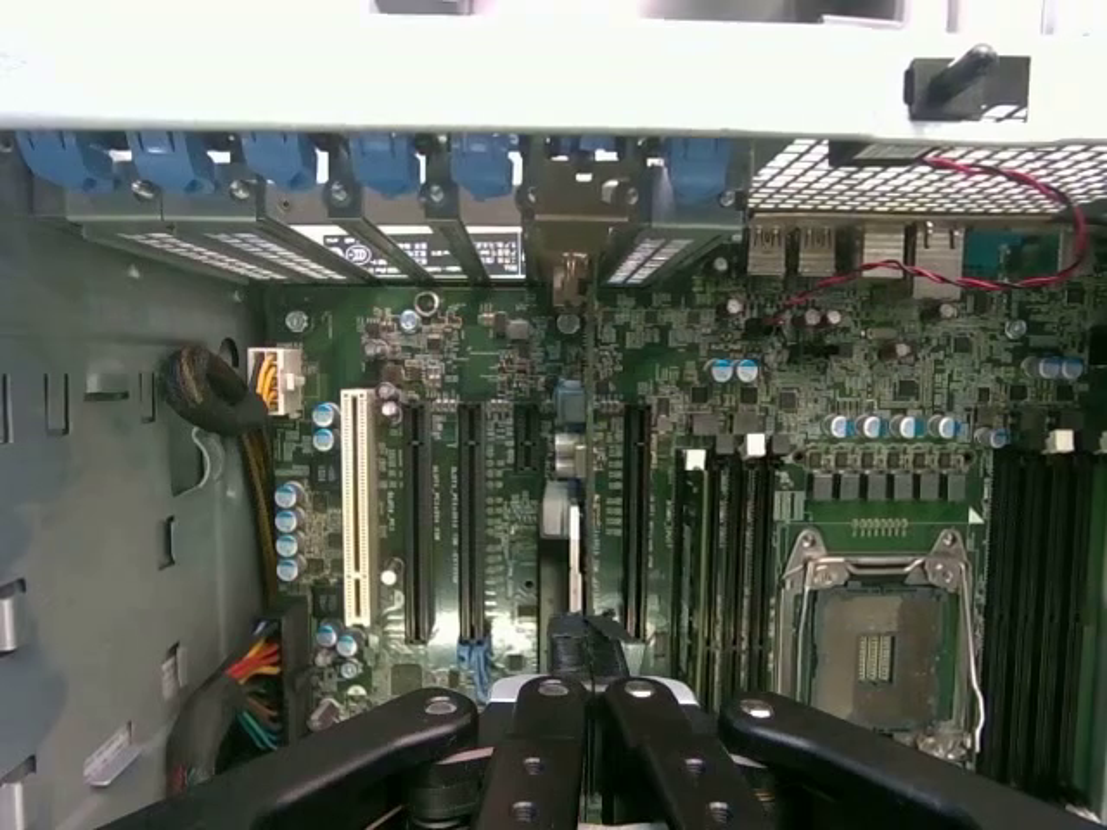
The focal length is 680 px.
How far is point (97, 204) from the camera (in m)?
0.141
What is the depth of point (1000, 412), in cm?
26.0
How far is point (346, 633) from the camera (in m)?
0.254
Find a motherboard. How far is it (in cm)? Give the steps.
Pixel: (713, 466)
Edges: (278, 474), (991, 512)
Span in pixels = √((991 − 278)² + (512 − 474)²) = 714 px
Real span ≈ 27.4 cm
Depth = focal length × real span ÷ span in pixels = 680 × 27.4 ÷ 714 = 26.1 cm
